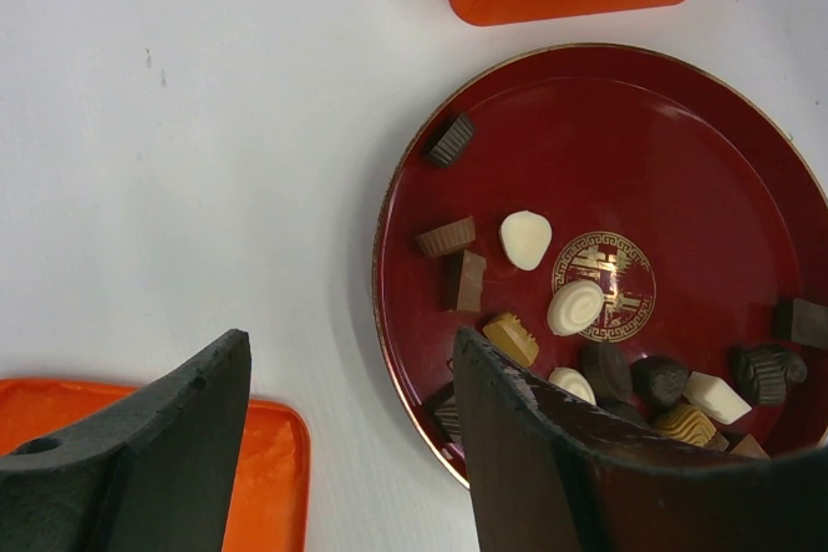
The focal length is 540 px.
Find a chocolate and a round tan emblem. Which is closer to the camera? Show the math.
Chocolate: at (467, 264), depth ≈ 30.7 cm
Round tan emblem: at (599, 258), depth ≈ 33.8 cm
Compare the depths: 30.7 < 33.8
Closer to the camera: chocolate
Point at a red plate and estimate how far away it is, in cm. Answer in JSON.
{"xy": [621, 146], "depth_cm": 35.3}
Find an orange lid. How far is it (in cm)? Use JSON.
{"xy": [20, 408], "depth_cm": 29.0}
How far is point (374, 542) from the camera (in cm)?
30.3
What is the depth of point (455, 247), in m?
0.311
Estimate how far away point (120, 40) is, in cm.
32.6
